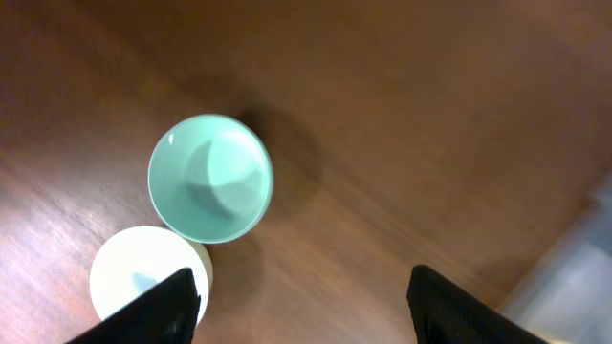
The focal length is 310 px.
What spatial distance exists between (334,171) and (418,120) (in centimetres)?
10.4

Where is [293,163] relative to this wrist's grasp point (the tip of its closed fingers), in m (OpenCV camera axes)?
(-0.014, -0.044, 0.242)

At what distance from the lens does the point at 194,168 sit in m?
0.342

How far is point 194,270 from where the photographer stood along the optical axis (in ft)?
1.118

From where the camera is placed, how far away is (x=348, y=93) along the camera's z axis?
1.087ft

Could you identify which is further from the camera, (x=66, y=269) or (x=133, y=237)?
(x=66, y=269)

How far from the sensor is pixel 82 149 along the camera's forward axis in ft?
1.155

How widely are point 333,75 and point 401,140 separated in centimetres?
10.0

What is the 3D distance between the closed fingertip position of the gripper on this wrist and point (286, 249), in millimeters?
252

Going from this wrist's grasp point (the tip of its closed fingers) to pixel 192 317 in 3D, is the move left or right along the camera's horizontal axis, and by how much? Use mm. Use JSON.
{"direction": "left", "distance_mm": 33}

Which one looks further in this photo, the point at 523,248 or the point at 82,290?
the point at 82,290

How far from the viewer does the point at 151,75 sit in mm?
344

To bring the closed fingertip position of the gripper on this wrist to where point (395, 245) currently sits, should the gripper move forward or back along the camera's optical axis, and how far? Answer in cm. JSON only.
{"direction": "forward", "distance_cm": 23.8}

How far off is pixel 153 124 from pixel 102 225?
0.130 meters

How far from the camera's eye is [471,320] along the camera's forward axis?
0.203 feet

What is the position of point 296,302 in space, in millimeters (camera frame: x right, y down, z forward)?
(-11, 143, 342)

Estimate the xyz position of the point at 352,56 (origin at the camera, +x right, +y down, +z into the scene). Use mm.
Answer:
(48, -124, 330)

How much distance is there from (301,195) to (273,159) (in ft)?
0.165

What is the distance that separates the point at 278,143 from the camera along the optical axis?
33.8cm

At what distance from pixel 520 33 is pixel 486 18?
39 millimetres

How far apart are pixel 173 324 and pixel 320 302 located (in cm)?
28.6

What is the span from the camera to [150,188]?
0.986 feet

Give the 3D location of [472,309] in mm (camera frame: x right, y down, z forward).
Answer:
(35, 29, 66)

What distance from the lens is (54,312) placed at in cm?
36.0

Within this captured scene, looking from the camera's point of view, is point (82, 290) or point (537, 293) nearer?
point (537, 293)
